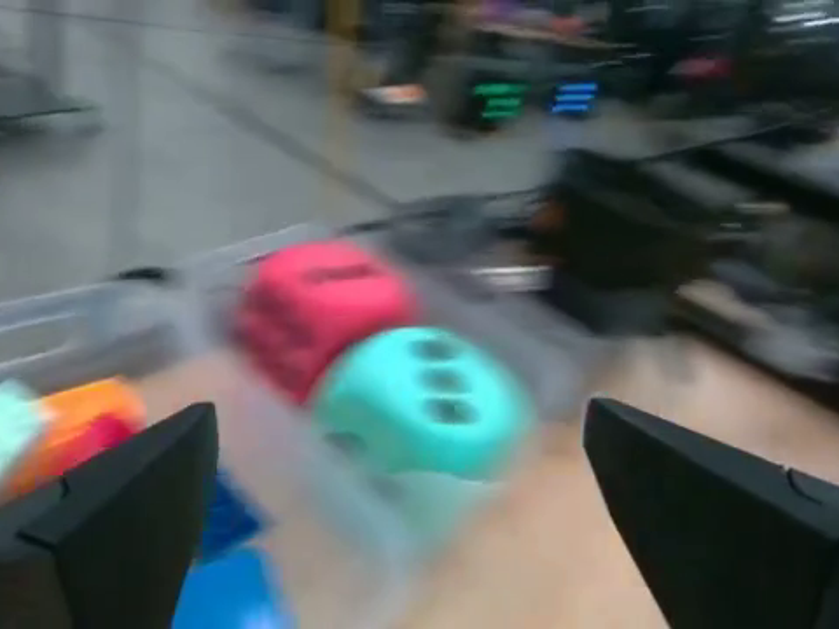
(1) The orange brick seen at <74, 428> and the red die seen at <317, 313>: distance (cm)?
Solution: Looks like 13.1 centimeters.
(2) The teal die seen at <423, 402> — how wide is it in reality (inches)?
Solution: 3.5 inches
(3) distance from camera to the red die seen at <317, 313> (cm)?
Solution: Around 30.4 centimeters.
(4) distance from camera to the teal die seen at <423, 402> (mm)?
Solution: 256 millimeters.
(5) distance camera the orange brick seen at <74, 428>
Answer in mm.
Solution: Maybe 265 millimeters.
